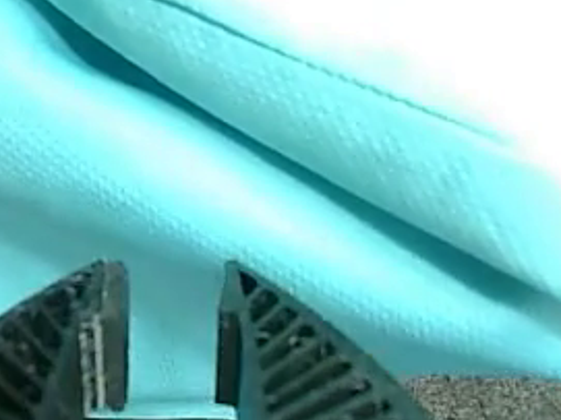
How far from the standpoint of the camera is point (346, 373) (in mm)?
112

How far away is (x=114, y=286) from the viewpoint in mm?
130

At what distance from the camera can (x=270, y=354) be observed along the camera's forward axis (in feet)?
0.377

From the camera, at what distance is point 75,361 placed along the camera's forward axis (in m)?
0.116

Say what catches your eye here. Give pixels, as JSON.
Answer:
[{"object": "turquoise shirt", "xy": [282, 11]}]

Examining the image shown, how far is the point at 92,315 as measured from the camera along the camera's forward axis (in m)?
0.122
